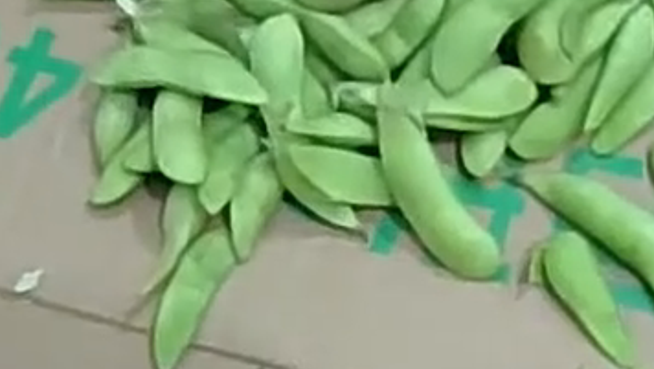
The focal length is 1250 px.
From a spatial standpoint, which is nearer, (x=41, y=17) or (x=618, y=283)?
(x=618, y=283)

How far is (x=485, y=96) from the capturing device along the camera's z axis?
312mm

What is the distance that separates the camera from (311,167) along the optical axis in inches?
11.83

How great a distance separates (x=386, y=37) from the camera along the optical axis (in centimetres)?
31.9

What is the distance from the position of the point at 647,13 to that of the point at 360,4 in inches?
2.89

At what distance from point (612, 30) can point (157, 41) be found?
0.115 m

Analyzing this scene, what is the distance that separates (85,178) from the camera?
12.53 inches

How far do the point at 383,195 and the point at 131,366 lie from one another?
0.241 feet

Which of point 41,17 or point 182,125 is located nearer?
point 182,125

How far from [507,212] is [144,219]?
0.091 meters

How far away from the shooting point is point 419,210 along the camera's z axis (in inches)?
11.87

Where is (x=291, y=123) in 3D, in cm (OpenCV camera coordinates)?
(-0.9, -1.4, 29.9)

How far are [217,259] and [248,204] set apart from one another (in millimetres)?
16

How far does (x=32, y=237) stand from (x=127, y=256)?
2.4 centimetres

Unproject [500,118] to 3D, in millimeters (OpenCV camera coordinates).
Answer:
(44, -17, 314)

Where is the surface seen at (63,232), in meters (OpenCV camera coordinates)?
(-0.066, 0.012, 0.312)

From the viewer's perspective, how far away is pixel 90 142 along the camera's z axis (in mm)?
320

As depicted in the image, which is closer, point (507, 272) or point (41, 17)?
point (507, 272)

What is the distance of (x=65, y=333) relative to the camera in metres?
0.300

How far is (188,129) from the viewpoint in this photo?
0.301 m

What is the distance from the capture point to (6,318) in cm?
30.1
